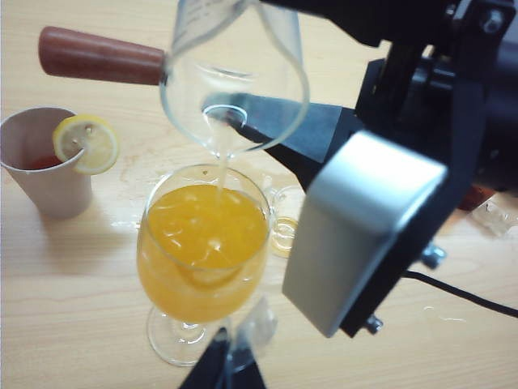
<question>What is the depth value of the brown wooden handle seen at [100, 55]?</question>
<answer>Approx. 14.2 cm.</answer>
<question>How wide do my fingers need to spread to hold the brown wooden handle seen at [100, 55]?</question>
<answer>Approx. 1.6 cm.</answer>
